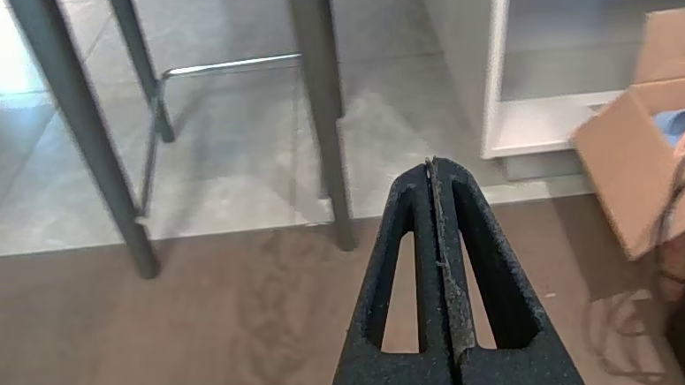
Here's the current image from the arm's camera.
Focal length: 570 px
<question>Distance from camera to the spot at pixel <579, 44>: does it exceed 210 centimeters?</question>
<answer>no</answer>
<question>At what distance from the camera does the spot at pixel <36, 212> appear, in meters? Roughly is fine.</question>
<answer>1.25 meters</answer>
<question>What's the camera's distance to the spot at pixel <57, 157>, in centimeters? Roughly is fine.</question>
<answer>139 centimeters</answer>
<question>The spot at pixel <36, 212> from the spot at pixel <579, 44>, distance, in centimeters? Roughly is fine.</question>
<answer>127 centimeters</answer>
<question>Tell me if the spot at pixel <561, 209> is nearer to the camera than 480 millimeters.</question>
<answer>no</answer>
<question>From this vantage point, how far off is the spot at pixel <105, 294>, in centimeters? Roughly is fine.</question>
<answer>106 centimeters</answer>
